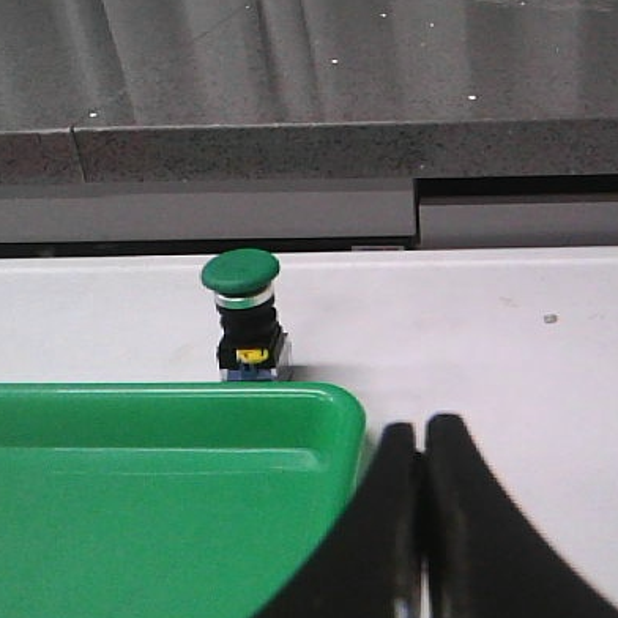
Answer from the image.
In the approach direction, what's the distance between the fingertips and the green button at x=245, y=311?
249 millimeters

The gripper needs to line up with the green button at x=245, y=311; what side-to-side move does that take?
left by 88 millimeters

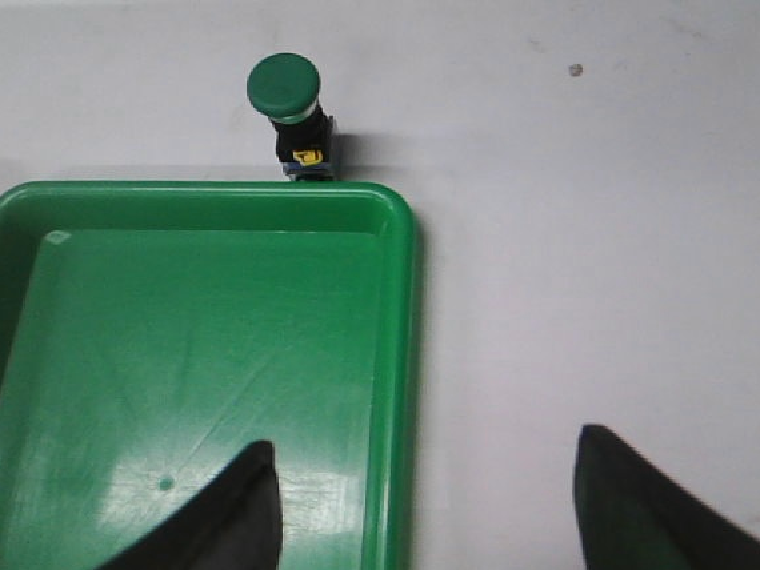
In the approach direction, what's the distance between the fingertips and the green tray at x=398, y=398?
194 millimeters

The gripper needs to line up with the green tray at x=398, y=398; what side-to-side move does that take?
left by 15 millimeters

